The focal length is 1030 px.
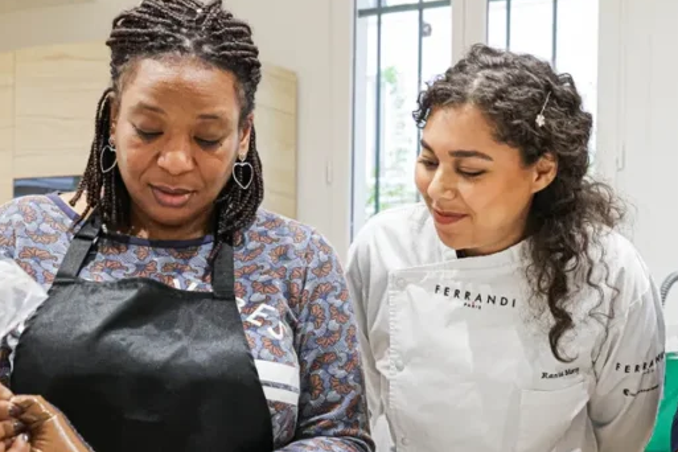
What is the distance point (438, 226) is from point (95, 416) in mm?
591

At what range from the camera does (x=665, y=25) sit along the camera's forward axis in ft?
11.2

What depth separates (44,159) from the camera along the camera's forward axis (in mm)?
3828

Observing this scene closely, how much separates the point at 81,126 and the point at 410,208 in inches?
87.4

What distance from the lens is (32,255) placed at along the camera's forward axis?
53.5 inches

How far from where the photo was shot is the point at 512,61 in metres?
1.64

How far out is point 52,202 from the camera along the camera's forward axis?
55.7 inches

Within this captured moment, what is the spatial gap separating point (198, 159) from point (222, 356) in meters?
0.25

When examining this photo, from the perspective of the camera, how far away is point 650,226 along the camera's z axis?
11.1ft

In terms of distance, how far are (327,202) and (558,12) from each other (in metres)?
1.11

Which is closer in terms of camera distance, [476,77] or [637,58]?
[476,77]

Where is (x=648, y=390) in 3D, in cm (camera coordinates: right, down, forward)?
(50, 27, 163)

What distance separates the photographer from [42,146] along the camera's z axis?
383 centimetres

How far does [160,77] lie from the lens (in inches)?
52.5

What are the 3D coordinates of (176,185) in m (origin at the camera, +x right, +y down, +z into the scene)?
(-0.20, -0.05, 1.35)

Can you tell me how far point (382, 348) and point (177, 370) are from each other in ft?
1.61

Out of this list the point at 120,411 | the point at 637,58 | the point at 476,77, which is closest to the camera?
the point at 120,411

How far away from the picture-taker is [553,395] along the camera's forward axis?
159cm

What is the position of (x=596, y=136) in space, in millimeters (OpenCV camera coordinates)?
(894, -312, 3558)

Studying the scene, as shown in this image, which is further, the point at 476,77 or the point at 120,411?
the point at 476,77

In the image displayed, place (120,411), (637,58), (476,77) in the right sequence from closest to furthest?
(120,411) → (476,77) → (637,58)

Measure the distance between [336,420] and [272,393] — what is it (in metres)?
0.09

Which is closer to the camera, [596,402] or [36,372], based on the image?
[36,372]
